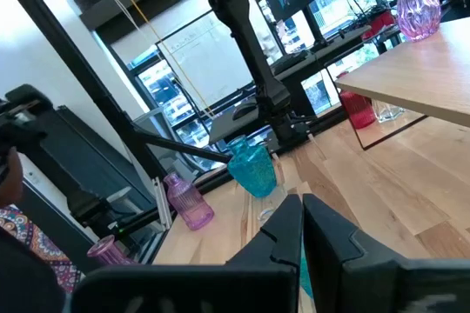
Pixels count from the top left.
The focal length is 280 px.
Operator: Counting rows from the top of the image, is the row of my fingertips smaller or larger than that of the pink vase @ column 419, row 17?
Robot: larger
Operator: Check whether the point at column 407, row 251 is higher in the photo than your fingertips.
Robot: no
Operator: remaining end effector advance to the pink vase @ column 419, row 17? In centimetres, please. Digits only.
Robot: 36.4
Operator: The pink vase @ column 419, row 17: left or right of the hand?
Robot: right
